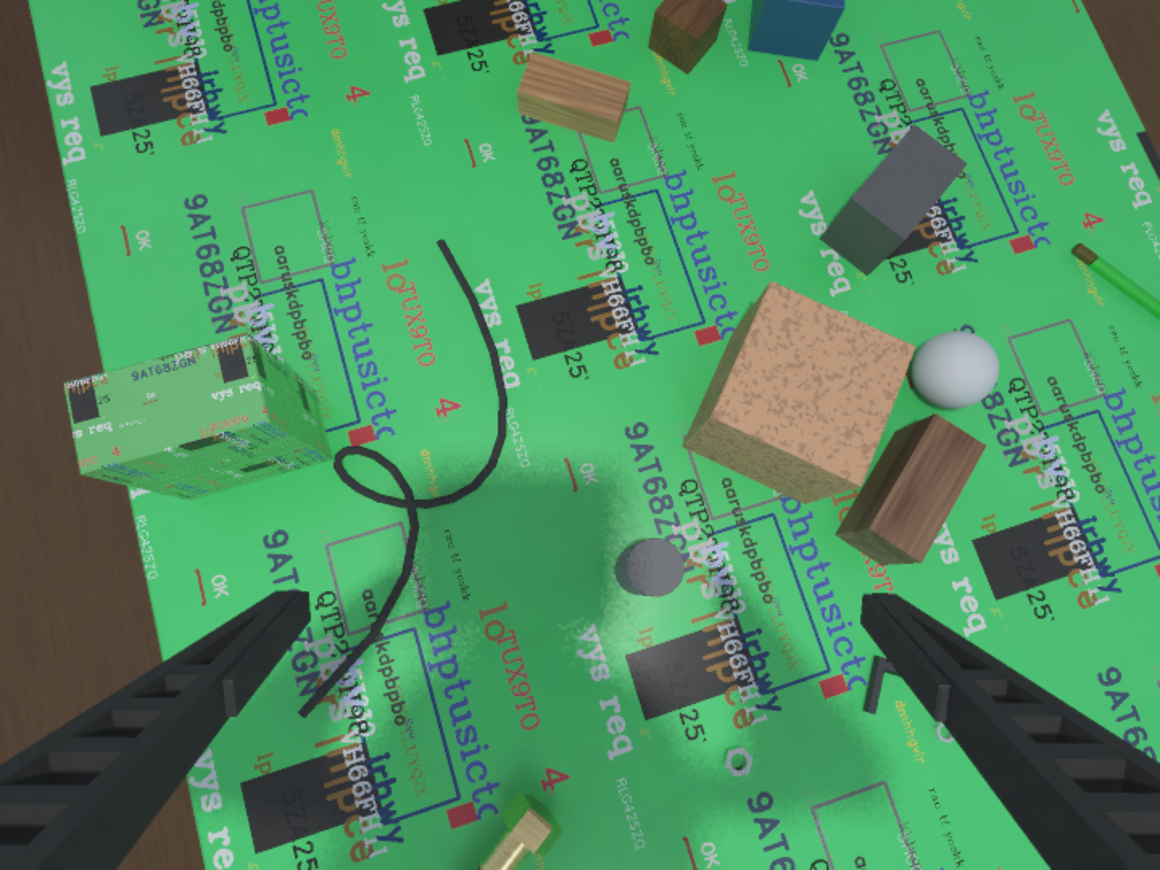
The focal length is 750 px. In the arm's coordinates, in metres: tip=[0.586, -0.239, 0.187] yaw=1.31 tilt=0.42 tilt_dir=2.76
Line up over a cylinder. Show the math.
Cylinder: at (650, 567)
Where the gripper would land: (558, 593)
Offset right in the picture ~ 0.041 m
Offset up in the picture ~ 0.012 m
Picture right, in the arm's axes = (cos(yaw), sin(yaw)) = (cos(1.31), sin(1.31)) = (0.258, 0.966)
Picture up, in the arm's axes = (-sin(yaw), cos(yaw)) = (-0.966, 0.258)
Move = offset right * picture right + offset up * picture up = 0.041 * (0.258, 0.966) + 0.012 * (-0.966, 0.258) = (-0.001, 0.043) m
Target = tip + move = (0.586, -0.239) + (-0.001, 0.043) = (0.585, -0.196) m
Distance to move = sqrt((-0.001)**2 + 0.043**2) = 0.043 m
Lined up already (within 0.02 m)? 0.043 >= 0.02, so no
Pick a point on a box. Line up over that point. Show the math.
Box: at (799, 397)
Where the gripper would land: (558, 593)
Offset right in the picture ~ 0.110 m
Offset up in the picture ~ 0.091 m
Picture right, in the arm's axes = (cos(yaw), sin(yaw)) = (cos(1.31), sin(1.31)) = (0.258, 0.966)
Picture up, in the arm's axes = (-sin(yaw), cos(yaw)) = (-0.966, 0.258)
Move = offset right * picture right + offset up * picture up = 0.110 * (0.258, 0.966) + 0.091 * (-0.966, 0.258) = (-0.060, 0.130) m
Target = tip + move = (0.586, -0.239) + (-0.060, 0.130) = (0.526, -0.109) m
Distance to move = sqrt((-0.060)**2 + 0.130**2) = 0.143 m
Lined up already (within 0.02 m)? 0.143 >= 0.02, so no
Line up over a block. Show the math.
Block: at (911, 492)
Where the gripper would land: (558, 593)
Offset right in the picture ~ 0.175 m
Offset up in the picture ~ 0.050 m
Picture right, in the arm's axes = (cos(yaw), sin(yaw)) = (cos(1.31), sin(1.31)) = (0.258, 0.966)
Picture up, in the arm's axes = (-sin(yaw), cos(yaw)) = (-0.966, 0.258)
Move = offset right * picture right + offset up * picture up = 0.175 * (0.258, 0.966) + 0.050 * (-0.966, 0.258) = (-0.003, 0.182) m
Target = tip + move = (0.586, -0.239) + (-0.003, 0.182) = (0.583, -0.057) m
Distance to move = sqrt((-0.003)**2 + 0.182**2) = 0.182 m
Lined up already (within 0.02 m)? 0.182 >= 0.02, so no
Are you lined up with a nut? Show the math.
Nut: at (743, 766)
Where the gripper would land: (558, 593)
Offset right in the picture ~ 0.095 m
Offset up in the picture ~ -0.086 m
Picture right, in the arm's axes = (cos(yaw), sin(yaw)) = (cos(1.31), sin(1.31)) = (0.258, 0.966)
Picture up, in the arm's axes = (-sin(yaw), cos(yaw)) = (-0.966, 0.258)
Move = offset right * picture right + offset up * picture up = 0.095 * (0.258, 0.966) + (-0.086) * (-0.966, 0.258) = (0.108, 0.070) m
Target = tip + move = (0.586, -0.239) + (0.108, 0.070) = (0.694, -0.169) m
Distance to move = sqrt(0.108**2 + 0.070**2) = 0.129 m
Lined up (within 0.02 m)? 0.129 >= 0.02, so no
